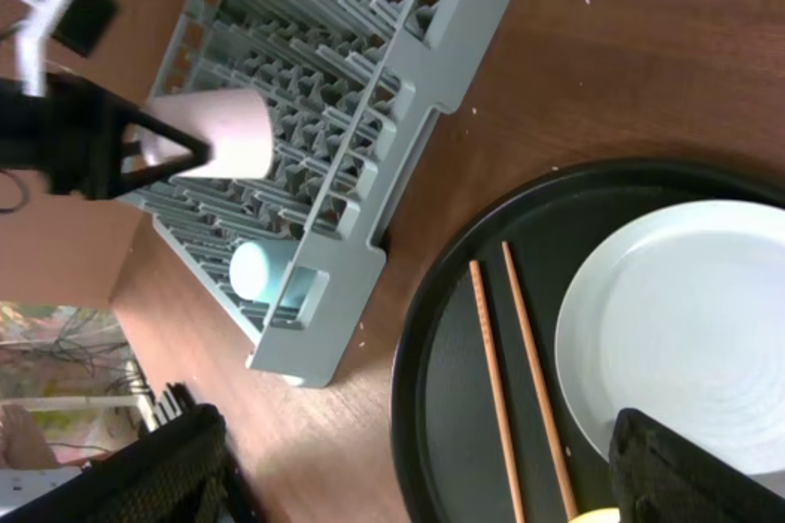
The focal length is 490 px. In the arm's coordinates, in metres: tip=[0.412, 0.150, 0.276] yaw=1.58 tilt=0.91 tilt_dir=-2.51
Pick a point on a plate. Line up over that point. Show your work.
Plate: at (727, 315)
Spot straight below the gripper: (676, 402)
Gap right in the picture ≈ 0.035 m
Gap up in the picture ≈ 0.053 m
Picture right, in the arm's axes = (cos(yaw), sin(yaw)) = (cos(1.58), sin(1.58)) = (-0.009, 1.000)
Picture up, in the arm's axes = (-sin(yaw), cos(yaw)) = (-1.000, -0.009)
Move = gap right × picture right + gap up × picture up = 0.035 × (-0.009, 1.000) + 0.053 × (-1.000, -0.009) = (-0.053, 0.035) m
New position = tip + move = (0.412, 0.150) + (-0.053, 0.035) = (0.359, 0.185) m
Length of the move = √((-0.053)² + 0.035²) = 0.064 m
Lined up before the move (within 0.02 m)? 0.064 ≥ 0.02, so no
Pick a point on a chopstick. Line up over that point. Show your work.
Chopstick: at (472, 264)
Spot straight below the gripper: (676, 402)
Gap right in the picture ≈ -0.146 m
Gap up in the picture ≈ 0.111 m
Picture right, in the arm's axes = (cos(yaw), sin(yaw)) = (cos(1.58), sin(1.58)) = (-0.009, 1.000)
Picture up, in the arm's axes = (-sin(yaw), cos(yaw)) = (-1.000, -0.009)
Move = gap right × picture right + gap up × picture up = -0.146 × (-0.009, 1.000) + 0.111 × (-1.000, -0.009) = (-0.110, -0.147) m
New position = tip + move = (0.412, 0.150) + (-0.110, -0.147) = (0.302, 0.003) m
Length of the move = √((-0.110)² + (-0.147)²) = 0.184 m
Lined up before the move (within 0.02 m)? 0.184 ≥ 0.02, so no
